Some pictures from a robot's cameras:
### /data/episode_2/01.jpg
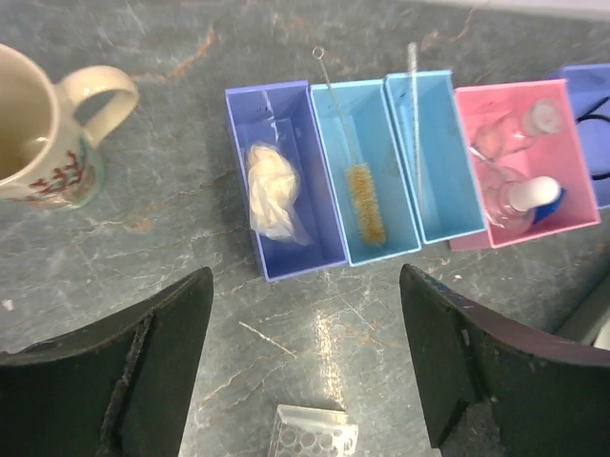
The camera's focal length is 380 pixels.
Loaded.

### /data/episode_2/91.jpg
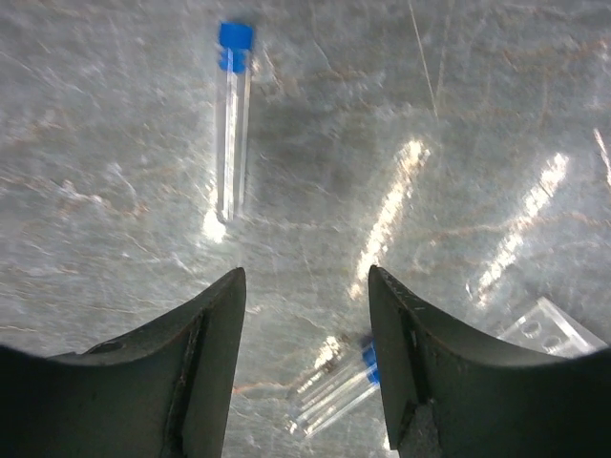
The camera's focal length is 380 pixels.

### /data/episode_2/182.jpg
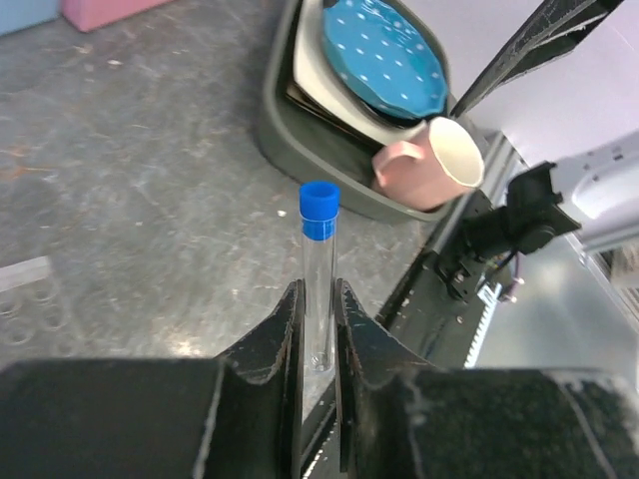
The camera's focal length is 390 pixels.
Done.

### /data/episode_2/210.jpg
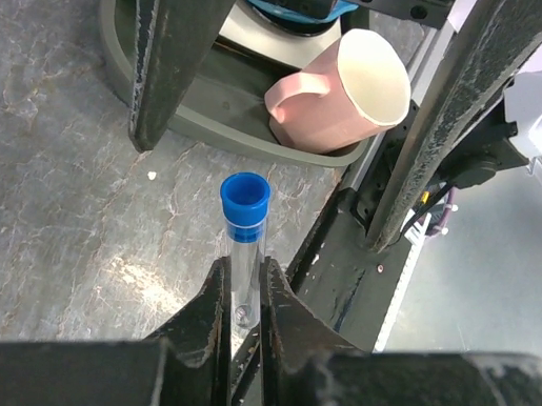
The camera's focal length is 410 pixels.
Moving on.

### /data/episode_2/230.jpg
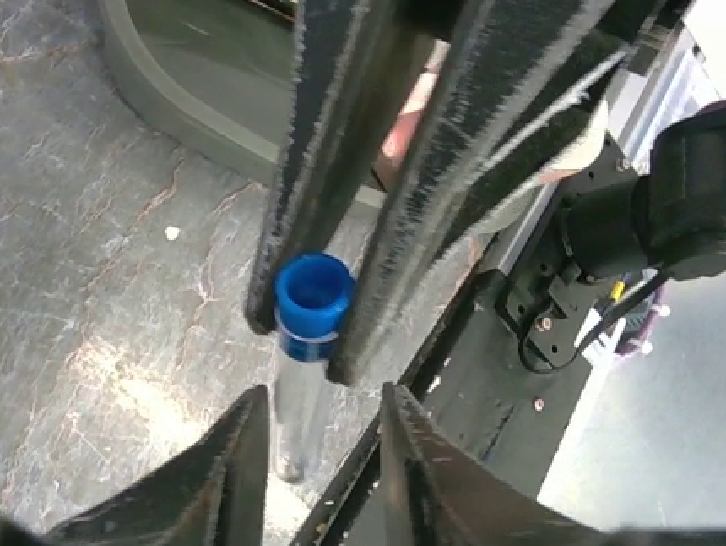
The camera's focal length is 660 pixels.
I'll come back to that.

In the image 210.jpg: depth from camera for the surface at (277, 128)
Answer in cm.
38.7
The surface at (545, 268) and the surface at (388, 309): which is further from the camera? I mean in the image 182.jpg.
surface at (545, 268)
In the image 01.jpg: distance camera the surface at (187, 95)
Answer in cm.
38.1
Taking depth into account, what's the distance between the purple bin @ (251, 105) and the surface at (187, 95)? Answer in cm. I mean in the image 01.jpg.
8.1
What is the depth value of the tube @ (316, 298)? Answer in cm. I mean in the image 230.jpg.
11.5
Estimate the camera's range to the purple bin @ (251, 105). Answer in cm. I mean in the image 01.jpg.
34.8
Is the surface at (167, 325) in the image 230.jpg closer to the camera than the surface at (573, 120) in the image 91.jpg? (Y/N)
N
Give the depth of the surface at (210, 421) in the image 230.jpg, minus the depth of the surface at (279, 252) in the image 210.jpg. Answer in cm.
-7.4
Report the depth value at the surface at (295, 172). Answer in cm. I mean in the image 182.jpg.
40.2
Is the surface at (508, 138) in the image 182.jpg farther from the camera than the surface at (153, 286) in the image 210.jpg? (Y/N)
Y
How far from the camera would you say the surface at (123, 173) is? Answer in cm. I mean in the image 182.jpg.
32.2
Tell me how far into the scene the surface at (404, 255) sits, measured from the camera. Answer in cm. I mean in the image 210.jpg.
48.6
